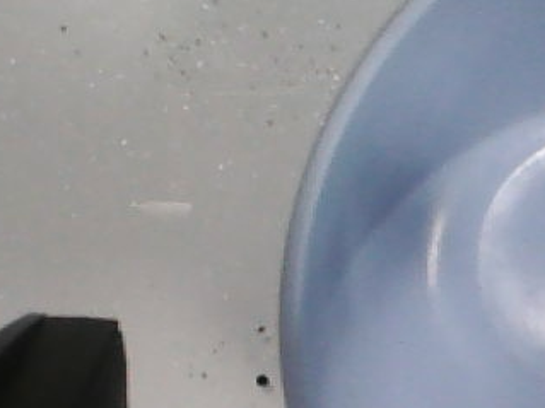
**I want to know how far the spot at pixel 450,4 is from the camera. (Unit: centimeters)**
The spot at pixel 450,4 sits about 12.9 cm away.

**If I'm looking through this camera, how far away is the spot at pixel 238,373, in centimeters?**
18.7 cm, roughly.

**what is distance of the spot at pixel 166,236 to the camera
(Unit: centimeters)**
18.5 cm or so.

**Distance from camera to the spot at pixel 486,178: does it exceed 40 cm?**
no

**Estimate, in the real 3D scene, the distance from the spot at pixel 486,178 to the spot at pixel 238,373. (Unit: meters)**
They're about 0.069 m apart.

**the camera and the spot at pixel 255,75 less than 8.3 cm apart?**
no

